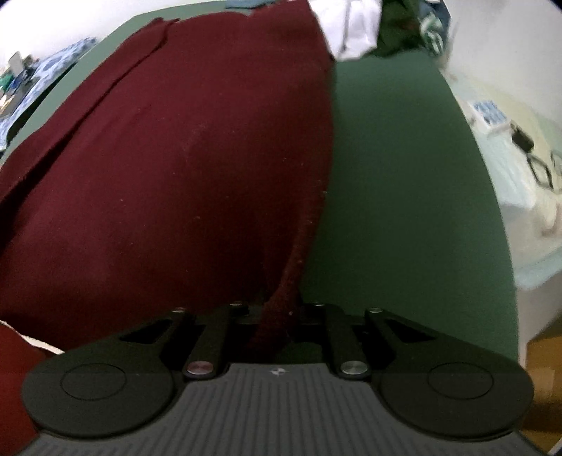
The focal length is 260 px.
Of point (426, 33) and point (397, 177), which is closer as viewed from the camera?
point (397, 177)

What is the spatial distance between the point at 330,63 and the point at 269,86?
5.95 inches

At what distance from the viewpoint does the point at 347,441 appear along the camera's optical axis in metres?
0.035

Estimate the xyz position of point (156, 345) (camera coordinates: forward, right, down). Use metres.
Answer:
(0.064, -0.036, 0.034)

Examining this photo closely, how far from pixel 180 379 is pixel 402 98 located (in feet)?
1.204

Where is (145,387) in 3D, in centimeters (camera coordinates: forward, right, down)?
(4.6, -3.1, 3.6)

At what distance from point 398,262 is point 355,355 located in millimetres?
145

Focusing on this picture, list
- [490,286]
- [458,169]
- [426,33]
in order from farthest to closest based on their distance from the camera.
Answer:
[426,33]
[458,169]
[490,286]

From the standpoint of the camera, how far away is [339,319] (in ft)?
0.283

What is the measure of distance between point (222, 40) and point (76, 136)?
243mm

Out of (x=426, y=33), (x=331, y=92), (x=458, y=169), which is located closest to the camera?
(x=458, y=169)

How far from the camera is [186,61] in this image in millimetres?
286

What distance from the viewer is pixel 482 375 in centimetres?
4.4

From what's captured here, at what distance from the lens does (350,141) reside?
24.4 cm

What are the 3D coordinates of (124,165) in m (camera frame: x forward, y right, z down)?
(0.193, -0.137, -0.056)

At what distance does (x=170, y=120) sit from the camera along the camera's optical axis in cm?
22.5

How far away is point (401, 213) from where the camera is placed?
8.21 inches

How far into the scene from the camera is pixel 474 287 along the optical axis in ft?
0.587

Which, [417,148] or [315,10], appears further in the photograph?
[315,10]

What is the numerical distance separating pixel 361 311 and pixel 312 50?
1.022 ft

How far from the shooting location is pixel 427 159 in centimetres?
24.0

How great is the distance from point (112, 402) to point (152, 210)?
159mm

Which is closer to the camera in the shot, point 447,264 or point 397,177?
point 447,264
